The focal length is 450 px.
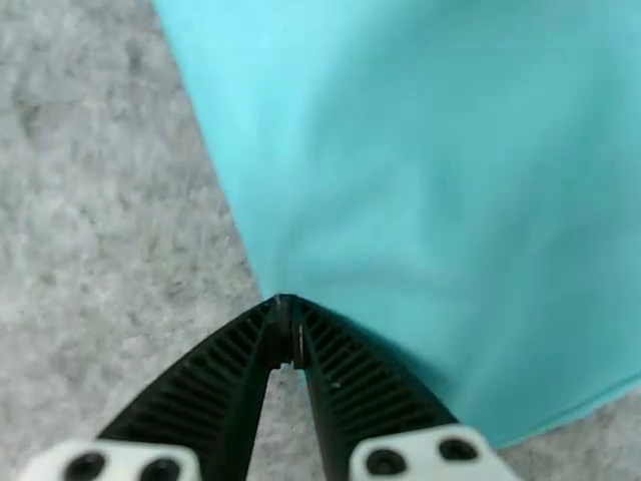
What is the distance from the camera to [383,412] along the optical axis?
0.09 m

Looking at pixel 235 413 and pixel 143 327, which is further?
pixel 143 327

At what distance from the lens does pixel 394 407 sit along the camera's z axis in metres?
0.09

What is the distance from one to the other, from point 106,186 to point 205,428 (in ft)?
0.23

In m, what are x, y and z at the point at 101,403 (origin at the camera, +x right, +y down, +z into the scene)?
(-0.063, 0.051, 0.138)

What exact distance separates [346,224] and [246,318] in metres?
0.04

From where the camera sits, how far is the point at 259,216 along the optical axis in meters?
0.13

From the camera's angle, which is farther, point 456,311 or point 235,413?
point 456,311

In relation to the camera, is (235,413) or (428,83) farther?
(428,83)

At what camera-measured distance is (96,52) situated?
115mm

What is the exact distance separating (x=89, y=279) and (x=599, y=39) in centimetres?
15.0

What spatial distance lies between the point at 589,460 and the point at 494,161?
4.54 inches

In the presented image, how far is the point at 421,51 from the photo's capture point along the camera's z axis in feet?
0.39

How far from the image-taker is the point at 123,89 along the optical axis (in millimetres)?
118

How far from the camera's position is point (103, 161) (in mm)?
121

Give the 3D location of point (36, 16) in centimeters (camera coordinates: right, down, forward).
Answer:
(-6.7, -5.4, 11.2)

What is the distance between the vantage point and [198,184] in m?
0.12

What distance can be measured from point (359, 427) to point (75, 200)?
0.09 m

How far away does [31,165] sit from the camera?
12.1 centimetres

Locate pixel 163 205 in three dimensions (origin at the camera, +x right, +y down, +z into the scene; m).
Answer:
(-0.040, -0.008, 0.125)

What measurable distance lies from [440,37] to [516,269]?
2.65 inches
